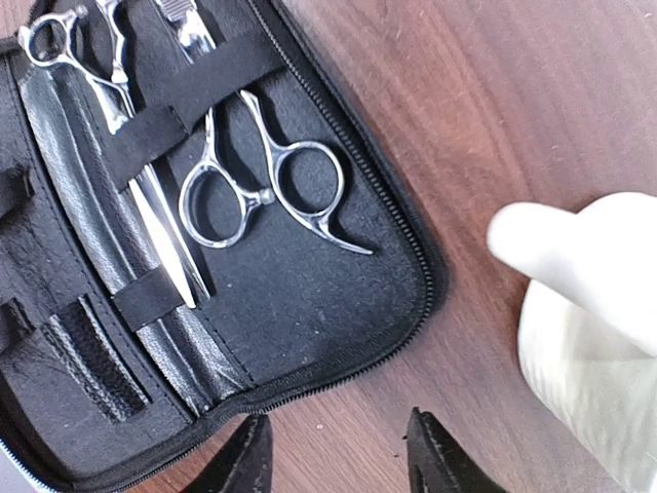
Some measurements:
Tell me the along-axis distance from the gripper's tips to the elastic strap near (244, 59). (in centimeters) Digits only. 5.2
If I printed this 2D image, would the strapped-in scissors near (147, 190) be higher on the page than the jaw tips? yes
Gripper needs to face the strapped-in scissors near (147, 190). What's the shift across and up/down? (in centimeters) left by 6.9, up by 6.0
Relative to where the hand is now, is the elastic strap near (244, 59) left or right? left
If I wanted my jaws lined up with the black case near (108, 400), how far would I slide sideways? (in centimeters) left by 9.6
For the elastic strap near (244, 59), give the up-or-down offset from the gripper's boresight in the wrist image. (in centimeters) up by 10.2
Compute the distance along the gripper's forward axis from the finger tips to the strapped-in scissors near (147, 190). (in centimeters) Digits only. 4.8
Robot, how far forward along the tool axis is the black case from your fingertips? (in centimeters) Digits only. 1.6
